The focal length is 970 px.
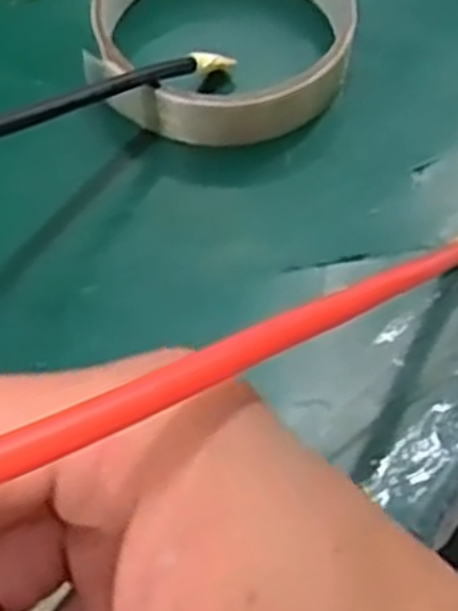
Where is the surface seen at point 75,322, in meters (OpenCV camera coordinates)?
(-0.043, 0.005, 0.267)

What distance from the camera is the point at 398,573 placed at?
0.15 meters

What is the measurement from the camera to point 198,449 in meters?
0.14

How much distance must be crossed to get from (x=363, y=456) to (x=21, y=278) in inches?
4.14

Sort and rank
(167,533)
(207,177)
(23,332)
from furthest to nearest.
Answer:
(207,177), (23,332), (167,533)

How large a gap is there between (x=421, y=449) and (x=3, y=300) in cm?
11.9

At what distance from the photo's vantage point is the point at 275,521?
0.471ft

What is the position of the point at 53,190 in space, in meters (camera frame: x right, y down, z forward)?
(-0.052, -0.034, 0.285)

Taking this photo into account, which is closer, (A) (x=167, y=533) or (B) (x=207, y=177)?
(A) (x=167, y=533)

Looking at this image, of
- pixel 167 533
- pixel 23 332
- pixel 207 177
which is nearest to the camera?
pixel 167 533

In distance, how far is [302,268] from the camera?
0.28m

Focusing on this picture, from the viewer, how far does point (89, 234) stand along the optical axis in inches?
11.05

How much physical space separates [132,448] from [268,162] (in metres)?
0.17

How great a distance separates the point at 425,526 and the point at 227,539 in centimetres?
11.6

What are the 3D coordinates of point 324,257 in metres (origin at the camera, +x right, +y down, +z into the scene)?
(0.027, -0.014, 0.278)

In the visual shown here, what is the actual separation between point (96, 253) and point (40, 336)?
0.03 meters

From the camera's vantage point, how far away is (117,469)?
14.3 centimetres

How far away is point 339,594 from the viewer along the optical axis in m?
0.14

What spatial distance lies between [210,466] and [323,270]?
13.8 cm

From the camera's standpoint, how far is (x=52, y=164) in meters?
0.29

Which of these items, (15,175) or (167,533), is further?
(15,175)

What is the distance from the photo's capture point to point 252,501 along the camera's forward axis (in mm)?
144
